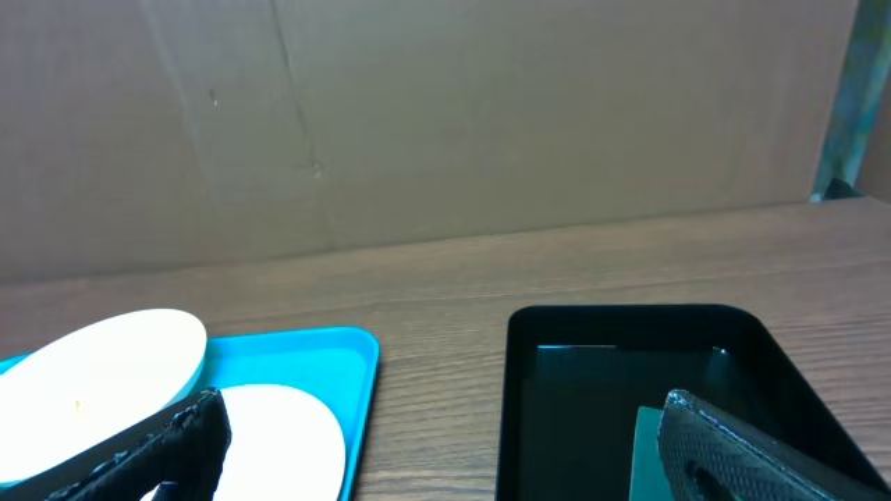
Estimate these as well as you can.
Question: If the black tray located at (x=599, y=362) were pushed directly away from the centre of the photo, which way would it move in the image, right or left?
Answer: Right.

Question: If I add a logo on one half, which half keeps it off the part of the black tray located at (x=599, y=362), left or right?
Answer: Left.

